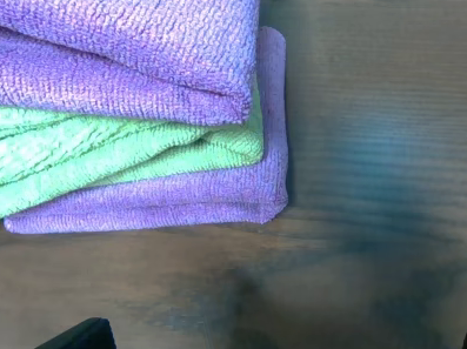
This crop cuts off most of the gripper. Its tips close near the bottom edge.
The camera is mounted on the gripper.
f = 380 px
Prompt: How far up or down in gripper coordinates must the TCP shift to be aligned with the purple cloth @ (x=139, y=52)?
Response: up: 6.1 cm

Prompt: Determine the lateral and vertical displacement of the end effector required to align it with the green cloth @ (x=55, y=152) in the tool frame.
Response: left: 9.0 cm, then up: 2.2 cm

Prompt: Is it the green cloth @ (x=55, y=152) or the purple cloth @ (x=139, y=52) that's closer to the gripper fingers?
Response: purple cloth

